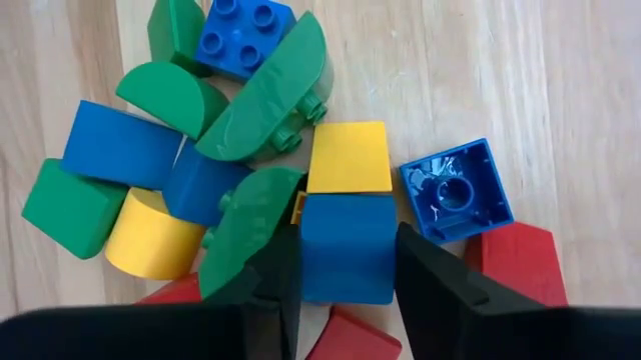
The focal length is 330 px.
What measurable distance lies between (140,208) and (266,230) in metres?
0.05

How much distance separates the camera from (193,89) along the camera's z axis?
0.12 metres

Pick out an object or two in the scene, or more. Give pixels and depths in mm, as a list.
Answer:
- blue block [345, 248]: 98 mm

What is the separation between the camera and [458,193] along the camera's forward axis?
12.1 centimetres

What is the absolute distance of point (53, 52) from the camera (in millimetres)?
160

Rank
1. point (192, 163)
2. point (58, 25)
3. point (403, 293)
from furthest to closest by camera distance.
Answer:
point (58, 25) → point (192, 163) → point (403, 293)

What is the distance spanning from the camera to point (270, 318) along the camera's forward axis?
0.06m

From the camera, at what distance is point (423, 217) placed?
12.4cm

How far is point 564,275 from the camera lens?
0.437 ft

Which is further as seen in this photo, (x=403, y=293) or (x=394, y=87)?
(x=394, y=87)

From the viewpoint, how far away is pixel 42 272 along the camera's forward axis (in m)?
0.17

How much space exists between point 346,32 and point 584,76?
0.328 ft

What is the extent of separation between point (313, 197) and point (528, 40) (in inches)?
4.39

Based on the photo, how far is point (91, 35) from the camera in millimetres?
157

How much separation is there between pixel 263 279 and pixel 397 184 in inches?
3.37

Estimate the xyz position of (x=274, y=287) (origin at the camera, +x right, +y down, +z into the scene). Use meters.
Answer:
(-0.009, 0.021, 0.064)

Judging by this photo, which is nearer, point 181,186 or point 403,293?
point 403,293

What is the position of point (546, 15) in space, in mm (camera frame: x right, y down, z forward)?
(93, -69, 132)
